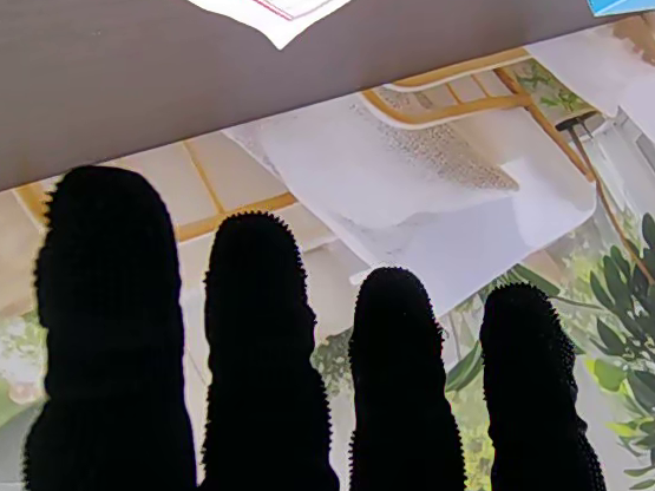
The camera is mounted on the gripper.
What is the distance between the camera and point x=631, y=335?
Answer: 64.1 centimetres
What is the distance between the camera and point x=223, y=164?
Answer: 51.8 centimetres
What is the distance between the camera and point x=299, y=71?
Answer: 44.9 centimetres
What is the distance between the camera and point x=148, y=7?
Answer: 25.9 centimetres
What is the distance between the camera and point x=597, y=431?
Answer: 56.1 centimetres
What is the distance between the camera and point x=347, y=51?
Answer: 45.2 centimetres
